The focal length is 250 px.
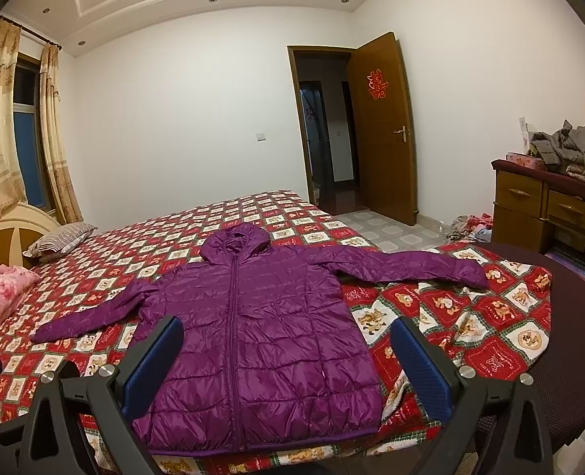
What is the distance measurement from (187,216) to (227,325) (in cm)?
101.0

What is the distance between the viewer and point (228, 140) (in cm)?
229.6

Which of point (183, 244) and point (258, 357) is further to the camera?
point (183, 244)

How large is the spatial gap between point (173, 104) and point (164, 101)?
0.107 m

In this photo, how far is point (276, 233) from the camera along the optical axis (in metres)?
0.828

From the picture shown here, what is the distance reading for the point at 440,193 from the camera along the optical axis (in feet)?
6.244

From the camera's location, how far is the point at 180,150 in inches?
85.48

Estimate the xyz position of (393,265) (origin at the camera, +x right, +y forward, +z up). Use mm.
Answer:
(232, 535, -64)

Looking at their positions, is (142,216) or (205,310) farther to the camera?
(142,216)

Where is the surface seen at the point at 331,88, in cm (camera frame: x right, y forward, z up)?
(52.0, 280.0, 194.6)

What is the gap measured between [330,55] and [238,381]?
3224mm

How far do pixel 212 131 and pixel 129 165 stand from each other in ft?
3.018

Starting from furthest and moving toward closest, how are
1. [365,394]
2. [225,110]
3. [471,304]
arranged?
[225,110], [471,304], [365,394]

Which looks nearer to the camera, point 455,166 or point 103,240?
point 103,240

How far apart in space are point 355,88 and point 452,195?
1668mm

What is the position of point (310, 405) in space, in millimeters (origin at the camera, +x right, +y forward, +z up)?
(26, 277, -224)

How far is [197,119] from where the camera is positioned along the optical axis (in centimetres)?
213.1

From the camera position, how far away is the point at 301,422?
10.15 inches

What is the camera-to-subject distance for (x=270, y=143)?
2.435 m

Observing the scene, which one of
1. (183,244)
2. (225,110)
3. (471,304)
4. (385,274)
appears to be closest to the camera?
(471,304)

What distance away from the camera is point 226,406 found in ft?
0.884

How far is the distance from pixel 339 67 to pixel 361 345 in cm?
342.8

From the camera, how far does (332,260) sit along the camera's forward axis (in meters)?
0.576
